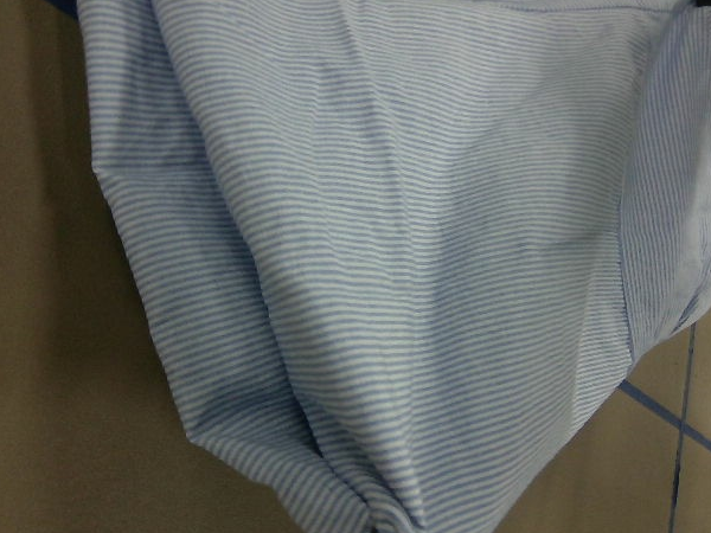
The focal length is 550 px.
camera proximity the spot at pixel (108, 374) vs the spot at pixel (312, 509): the spot at pixel (312, 509)
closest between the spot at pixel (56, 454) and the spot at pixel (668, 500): the spot at pixel (56, 454)
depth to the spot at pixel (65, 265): 17.8 cm
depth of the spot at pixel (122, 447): 18.6 cm
